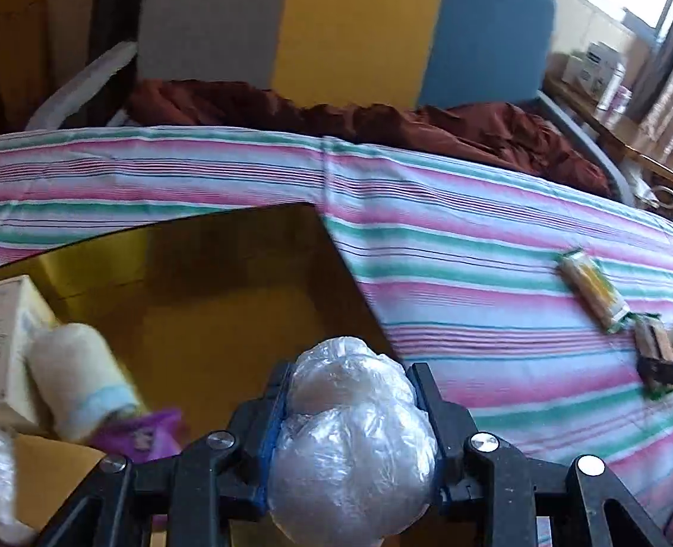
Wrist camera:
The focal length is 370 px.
[request] Do you think the point at (508, 272) or the point at (621, 433) is closer to the camera?
[reply] The point at (621, 433)
[request] Quick one: depth of the point at (389, 148)?
[reply] 44.1 centimetres
[request] Tell me the distance from the viewpoint to the point at (367, 31).
[reply] 74.6 centimetres
